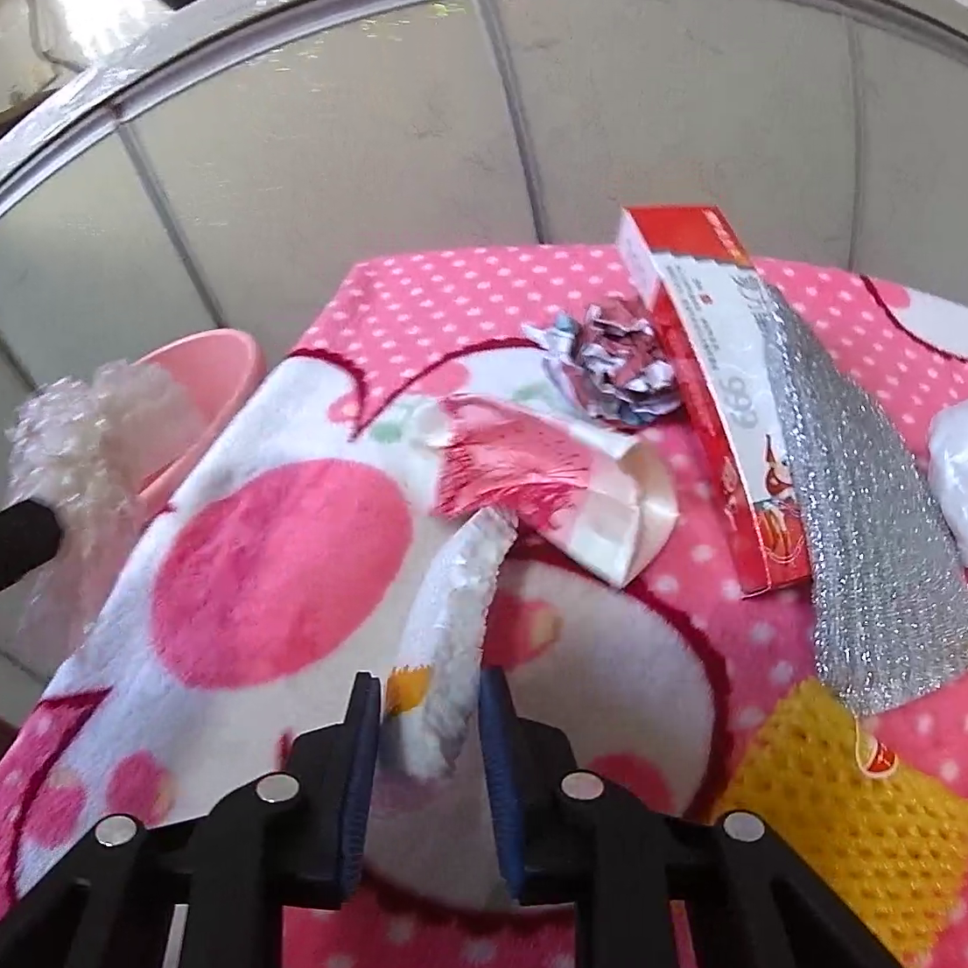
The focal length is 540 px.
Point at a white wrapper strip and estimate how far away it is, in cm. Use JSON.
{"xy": [452, 619], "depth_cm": 13.0}
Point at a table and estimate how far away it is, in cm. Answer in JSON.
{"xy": [630, 641], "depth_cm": 14.6}
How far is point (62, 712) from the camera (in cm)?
17.1
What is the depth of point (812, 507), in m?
0.118
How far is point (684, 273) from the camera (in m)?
0.142
